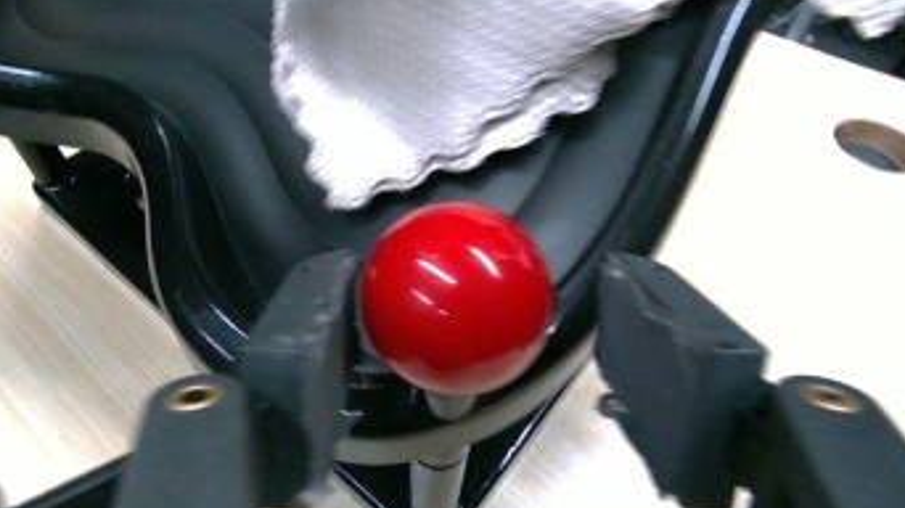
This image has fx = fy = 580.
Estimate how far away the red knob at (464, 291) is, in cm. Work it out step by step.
Physical size ≈ 2.9 cm
Edge pixels: (390, 366), (525, 231)
Size in the image = √((525 − 390)² + (366 − 231)²) = 191 px
Distance = focal length × physical size ÷ size in the image = 580 × 2.9 ÷ 191 = 8.8 cm
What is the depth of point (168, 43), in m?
0.186
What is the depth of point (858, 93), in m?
0.380
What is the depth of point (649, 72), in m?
0.138
